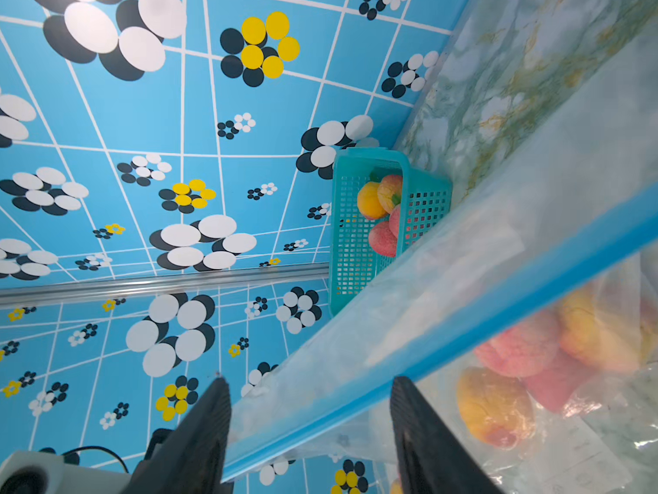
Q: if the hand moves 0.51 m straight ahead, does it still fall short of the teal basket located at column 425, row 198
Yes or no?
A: No.
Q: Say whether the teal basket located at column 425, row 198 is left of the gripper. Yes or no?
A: No.
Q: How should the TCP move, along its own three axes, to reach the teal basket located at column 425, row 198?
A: Right 0.173 m, down 0.062 m and forward 0.329 m.
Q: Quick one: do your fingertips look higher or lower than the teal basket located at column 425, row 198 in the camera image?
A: Lower.
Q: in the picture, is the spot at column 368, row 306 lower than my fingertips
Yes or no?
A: No.
